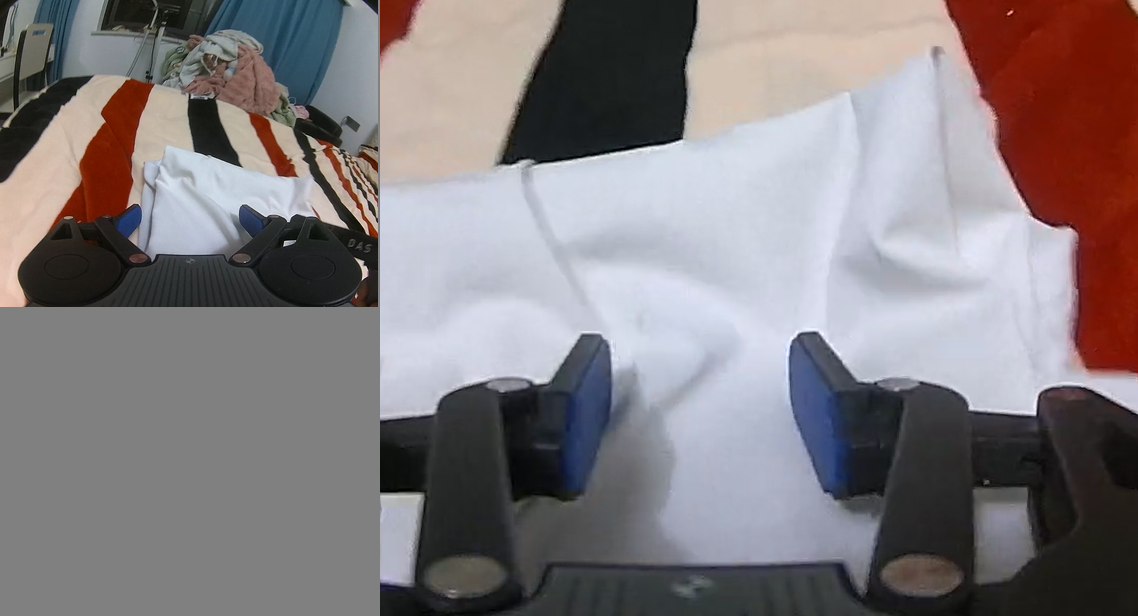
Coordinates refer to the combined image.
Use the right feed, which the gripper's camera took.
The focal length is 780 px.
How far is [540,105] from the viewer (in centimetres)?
31.6

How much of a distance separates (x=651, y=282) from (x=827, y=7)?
0.197 m

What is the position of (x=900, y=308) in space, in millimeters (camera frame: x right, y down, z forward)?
(29, 1, 160)

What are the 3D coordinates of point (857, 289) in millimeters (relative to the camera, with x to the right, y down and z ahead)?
(21, -4, 163)

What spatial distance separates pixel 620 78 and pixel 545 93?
3.7cm

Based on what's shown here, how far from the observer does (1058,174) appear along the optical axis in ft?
0.750

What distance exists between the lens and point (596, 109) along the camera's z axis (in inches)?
11.89

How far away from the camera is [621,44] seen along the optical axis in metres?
0.335

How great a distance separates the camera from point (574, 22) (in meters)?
0.368

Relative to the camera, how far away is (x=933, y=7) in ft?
0.997

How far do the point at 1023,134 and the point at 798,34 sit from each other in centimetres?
11.0

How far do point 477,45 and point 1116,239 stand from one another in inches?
12.76

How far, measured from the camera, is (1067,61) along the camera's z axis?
0.854ft

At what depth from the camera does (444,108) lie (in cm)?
33.3

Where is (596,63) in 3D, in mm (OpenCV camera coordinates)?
(-73, -109, 331)

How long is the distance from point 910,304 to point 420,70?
32.2 centimetres

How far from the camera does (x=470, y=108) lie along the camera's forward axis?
328 millimetres
